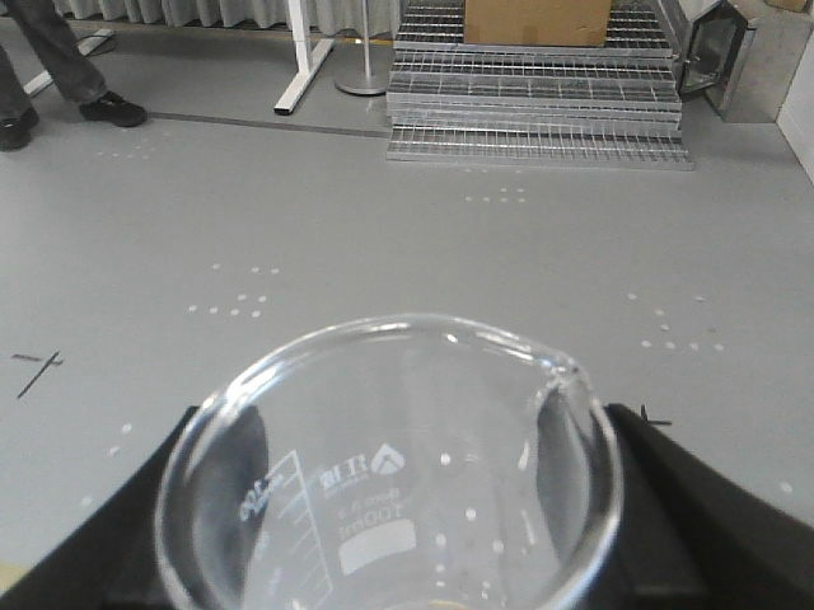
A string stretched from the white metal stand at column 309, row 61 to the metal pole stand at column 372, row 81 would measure 27.8 centimeters.
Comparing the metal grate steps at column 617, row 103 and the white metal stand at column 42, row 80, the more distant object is the white metal stand.
